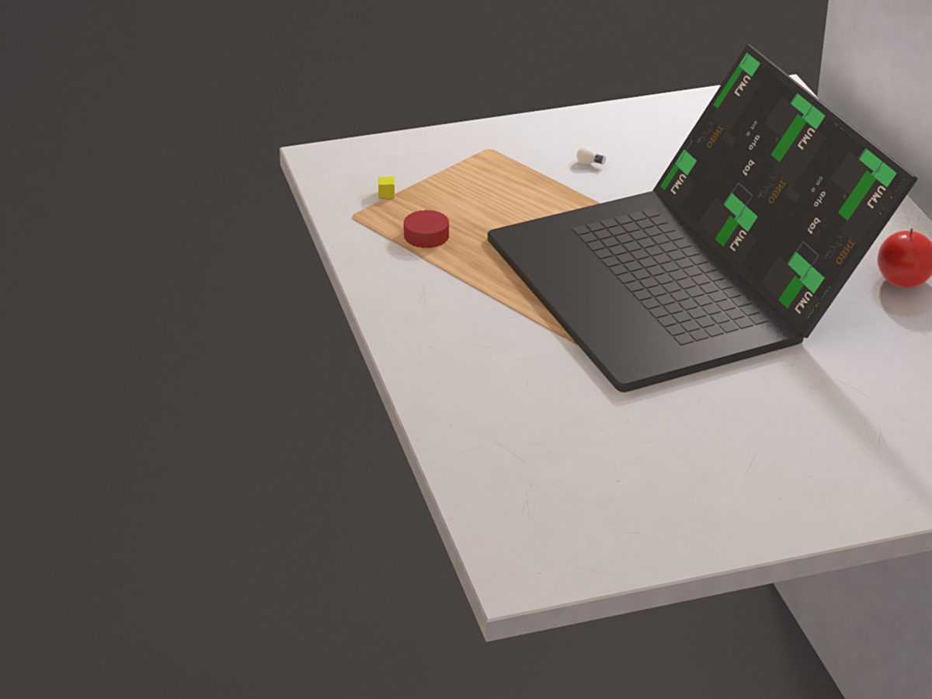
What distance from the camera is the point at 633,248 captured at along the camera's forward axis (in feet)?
7.580

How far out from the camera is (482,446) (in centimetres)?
202.7

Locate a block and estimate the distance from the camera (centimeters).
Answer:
(386,187), 241.7 centimeters

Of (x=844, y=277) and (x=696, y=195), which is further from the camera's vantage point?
(x=696, y=195)

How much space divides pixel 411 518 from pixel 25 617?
65.7 centimetres

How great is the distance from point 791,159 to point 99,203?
225.0cm

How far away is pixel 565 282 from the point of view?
7.392 ft

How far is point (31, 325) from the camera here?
12.507 ft

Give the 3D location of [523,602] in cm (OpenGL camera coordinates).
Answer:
(5.3, -23.6, -183.7)

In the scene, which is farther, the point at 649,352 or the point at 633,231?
the point at 633,231

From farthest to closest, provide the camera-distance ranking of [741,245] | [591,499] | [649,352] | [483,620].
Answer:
[741,245], [649,352], [591,499], [483,620]

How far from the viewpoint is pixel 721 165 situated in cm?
233.7

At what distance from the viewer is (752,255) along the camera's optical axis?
2.258m

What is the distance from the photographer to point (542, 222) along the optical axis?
2359mm

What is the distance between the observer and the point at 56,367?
145.58 inches

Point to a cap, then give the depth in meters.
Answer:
(426, 228), 2.332 meters

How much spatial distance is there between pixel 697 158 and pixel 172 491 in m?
1.380

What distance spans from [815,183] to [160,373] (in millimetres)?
1773

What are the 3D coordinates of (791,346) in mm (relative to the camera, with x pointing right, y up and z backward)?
(357, 4, -2168)
